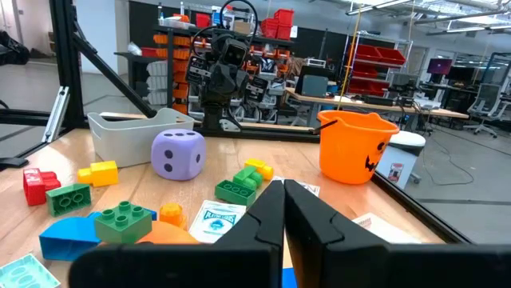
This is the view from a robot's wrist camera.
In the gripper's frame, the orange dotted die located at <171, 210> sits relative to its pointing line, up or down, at thirteen centimetres down.
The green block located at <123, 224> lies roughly sixteen centimetres from the fingertips.
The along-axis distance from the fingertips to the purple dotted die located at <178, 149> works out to thirty-three centimetres.
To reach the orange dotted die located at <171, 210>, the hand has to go left.
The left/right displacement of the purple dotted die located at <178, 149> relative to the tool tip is fifteen centimetres left.
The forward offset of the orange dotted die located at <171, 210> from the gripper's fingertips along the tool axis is seventeen centimetres.
